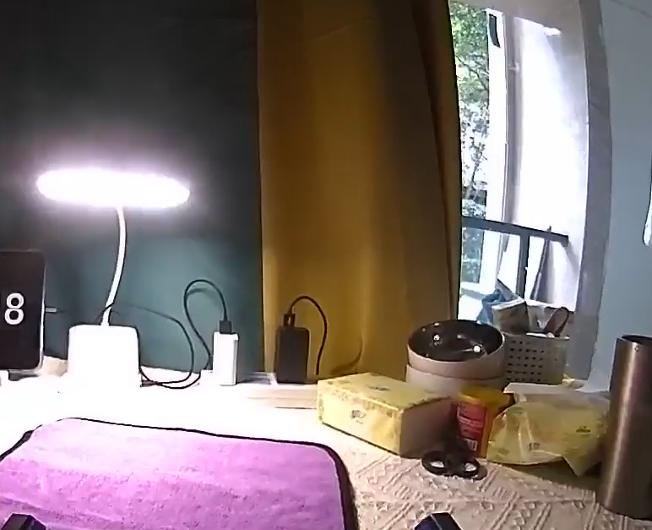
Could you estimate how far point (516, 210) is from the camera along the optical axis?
107.83 inches

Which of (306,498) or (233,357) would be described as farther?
(233,357)

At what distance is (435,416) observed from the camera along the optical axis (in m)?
0.530

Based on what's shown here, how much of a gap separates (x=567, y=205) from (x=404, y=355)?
2.058m

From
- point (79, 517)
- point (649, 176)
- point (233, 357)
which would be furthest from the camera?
point (649, 176)

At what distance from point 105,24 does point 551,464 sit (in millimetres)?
783

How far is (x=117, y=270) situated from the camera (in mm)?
637

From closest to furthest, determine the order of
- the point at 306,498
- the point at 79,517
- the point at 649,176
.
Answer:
1. the point at 79,517
2. the point at 306,498
3. the point at 649,176

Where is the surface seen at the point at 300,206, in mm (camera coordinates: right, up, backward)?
(-33, 79, -701)

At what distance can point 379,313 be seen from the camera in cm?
68.7

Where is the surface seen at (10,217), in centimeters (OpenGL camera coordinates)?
(-44.8, 8.8, -65.8)

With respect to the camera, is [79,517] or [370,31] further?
[370,31]

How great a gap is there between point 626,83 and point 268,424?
2.484 m

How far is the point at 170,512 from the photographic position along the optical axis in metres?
0.326

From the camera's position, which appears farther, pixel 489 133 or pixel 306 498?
pixel 489 133

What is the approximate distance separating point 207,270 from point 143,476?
0.345m

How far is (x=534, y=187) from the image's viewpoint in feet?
8.679

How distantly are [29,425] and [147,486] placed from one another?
0.608 feet

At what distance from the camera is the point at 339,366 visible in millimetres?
706

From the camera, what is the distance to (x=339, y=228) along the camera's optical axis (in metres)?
0.691

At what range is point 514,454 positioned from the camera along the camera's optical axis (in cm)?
47.1

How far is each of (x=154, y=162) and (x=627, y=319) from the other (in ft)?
7.537

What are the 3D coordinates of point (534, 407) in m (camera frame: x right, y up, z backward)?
(0.217, -0.132, -0.489)
